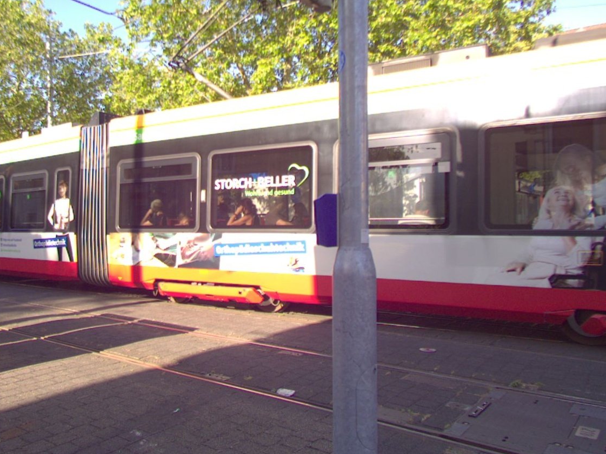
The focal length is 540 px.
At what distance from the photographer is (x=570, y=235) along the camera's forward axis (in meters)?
6.34

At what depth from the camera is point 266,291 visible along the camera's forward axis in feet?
25.9

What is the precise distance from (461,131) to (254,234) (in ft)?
10.0

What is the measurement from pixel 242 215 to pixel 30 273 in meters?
5.58

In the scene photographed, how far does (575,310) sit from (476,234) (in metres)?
1.23

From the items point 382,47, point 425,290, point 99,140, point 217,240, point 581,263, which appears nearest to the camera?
point 382,47

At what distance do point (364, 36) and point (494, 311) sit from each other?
5.42 metres

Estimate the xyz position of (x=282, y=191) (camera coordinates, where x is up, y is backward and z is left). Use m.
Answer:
(0.50, -7.76, 0.30)

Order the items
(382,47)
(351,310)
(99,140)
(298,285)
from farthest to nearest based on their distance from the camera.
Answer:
(99,140) > (351,310) > (298,285) > (382,47)

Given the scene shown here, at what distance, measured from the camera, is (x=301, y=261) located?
302 inches

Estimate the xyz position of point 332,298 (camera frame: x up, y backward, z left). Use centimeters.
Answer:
(-95, -756, -37)

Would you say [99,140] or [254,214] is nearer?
[254,214]

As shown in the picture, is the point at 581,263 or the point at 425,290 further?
the point at 425,290

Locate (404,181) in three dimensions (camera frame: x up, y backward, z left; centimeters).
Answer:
(76, -956, -167)

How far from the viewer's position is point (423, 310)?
7.10 metres

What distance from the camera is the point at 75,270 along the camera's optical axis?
9869 millimetres

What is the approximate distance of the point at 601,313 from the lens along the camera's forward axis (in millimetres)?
6254

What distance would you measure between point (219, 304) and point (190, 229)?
1.25 metres

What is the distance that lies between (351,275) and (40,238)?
6781mm

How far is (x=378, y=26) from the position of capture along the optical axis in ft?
6.62

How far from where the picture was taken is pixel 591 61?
632 centimetres

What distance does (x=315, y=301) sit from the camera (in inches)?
305

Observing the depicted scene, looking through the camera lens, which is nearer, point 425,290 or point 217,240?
point 425,290
